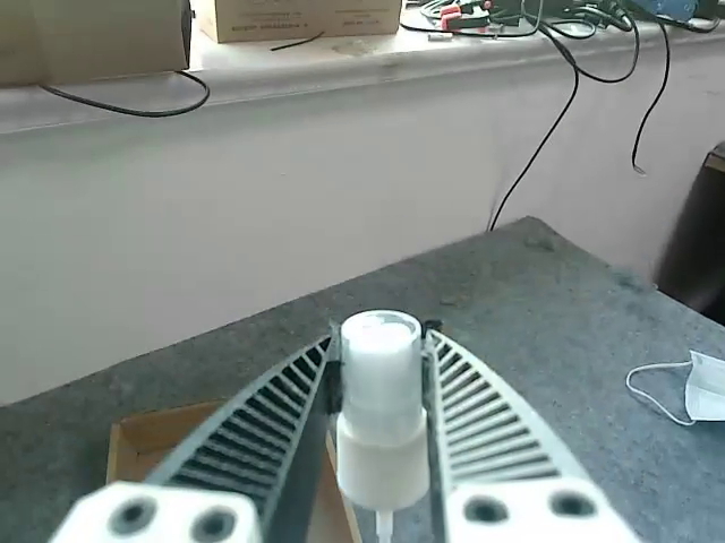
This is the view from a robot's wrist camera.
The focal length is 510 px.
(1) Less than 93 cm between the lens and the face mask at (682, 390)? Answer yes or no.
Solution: Yes
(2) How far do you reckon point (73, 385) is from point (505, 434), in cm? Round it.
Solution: 48
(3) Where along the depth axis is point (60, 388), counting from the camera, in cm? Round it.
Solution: 46
